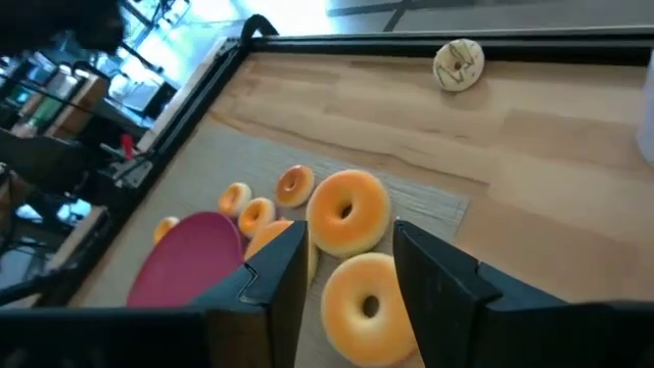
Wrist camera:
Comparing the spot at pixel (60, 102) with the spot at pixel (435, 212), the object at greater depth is the spot at pixel (60, 102).
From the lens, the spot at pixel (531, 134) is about twenty-seven centimetres away.
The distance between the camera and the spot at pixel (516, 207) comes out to twenty-five centimetres.
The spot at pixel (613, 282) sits twenty centimetres from the camera.
